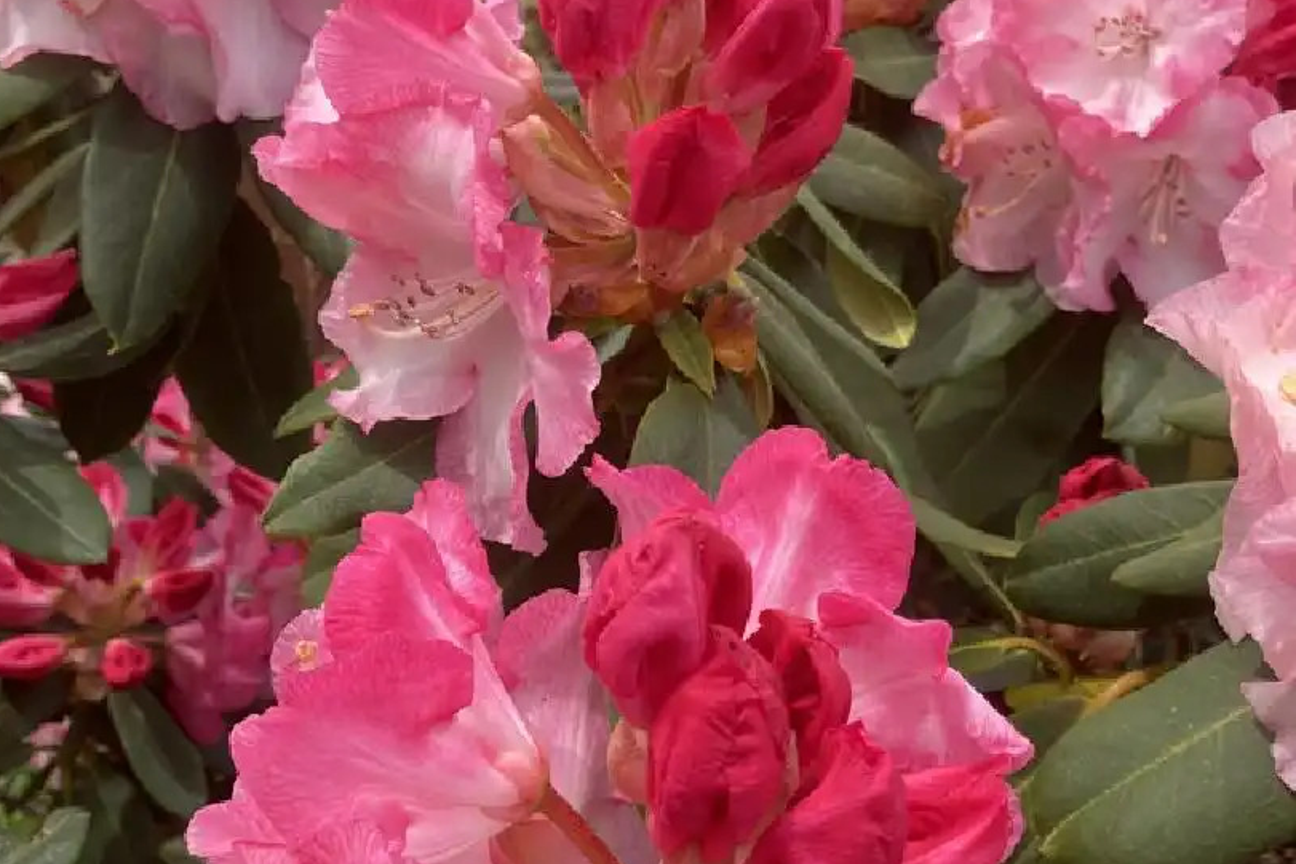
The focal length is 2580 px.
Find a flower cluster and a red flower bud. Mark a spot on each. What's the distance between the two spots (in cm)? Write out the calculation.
Flower cluster: pixel (152, 590), depth ≈ 85.2 cm
Red flower bud: pixel (718, 756), depth ≈ 45.6 cm
Difference in the image plane ≈ 15.7 cm
Depth difference = 85.2 - 45.6 = 39.6 cm
Straight-line distance = sqrt(difference in the image plane^2 + depth difference^2) = sqrt(15.7^2 + 39.6^2) = 42.6 cm
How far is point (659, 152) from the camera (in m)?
0.53
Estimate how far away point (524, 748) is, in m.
0.48
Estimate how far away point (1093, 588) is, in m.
0.61
